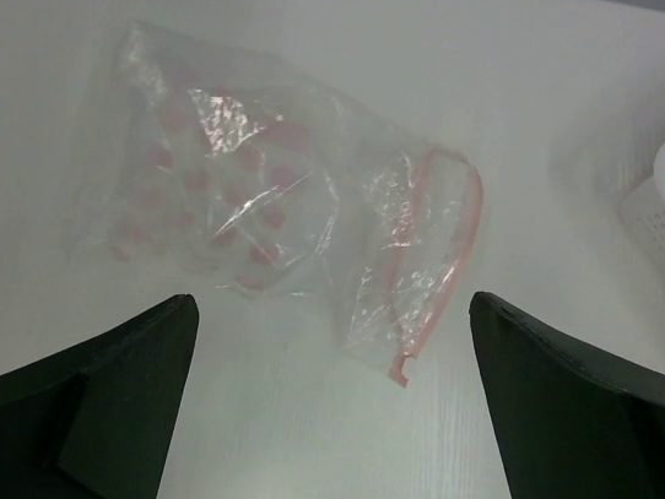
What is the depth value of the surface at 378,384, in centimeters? 42.8 cm
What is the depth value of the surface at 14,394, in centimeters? 7.0 cm
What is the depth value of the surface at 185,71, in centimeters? 46.5 cm
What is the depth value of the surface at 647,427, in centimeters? 6.7 cm
